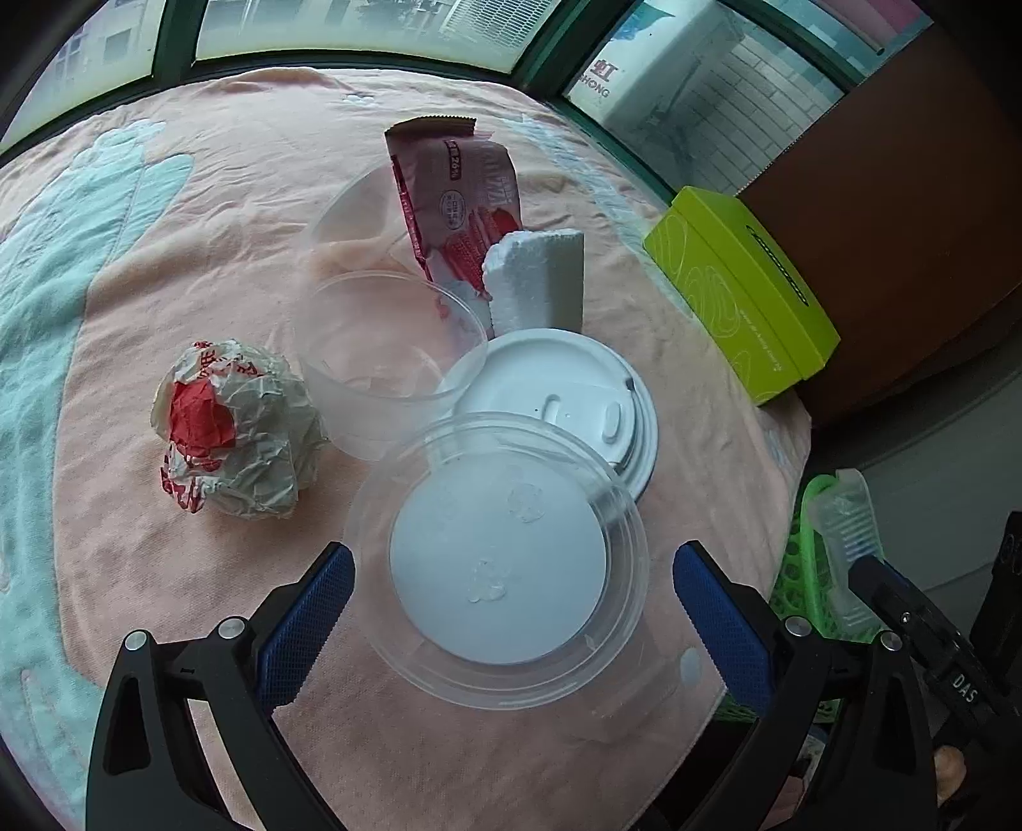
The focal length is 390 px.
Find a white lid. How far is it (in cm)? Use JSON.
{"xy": [555, 376], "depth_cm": 15.0}
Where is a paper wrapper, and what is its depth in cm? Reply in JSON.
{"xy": [239, 425], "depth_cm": 9.0}
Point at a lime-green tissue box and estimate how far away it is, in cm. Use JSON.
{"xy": [736, 278], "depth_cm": 29.8}
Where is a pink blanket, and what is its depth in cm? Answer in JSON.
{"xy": [274, 142], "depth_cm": 20.0}
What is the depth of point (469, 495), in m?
0.13
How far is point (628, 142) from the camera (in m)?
0.79
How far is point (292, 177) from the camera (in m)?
0.19
